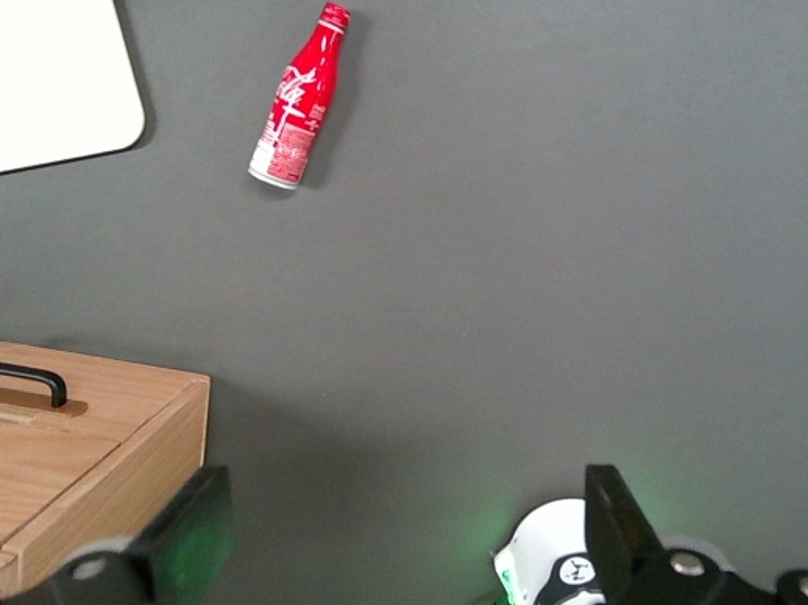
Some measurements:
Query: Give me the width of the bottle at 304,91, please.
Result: 2.0 inches
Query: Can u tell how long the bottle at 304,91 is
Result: 7.5 inches
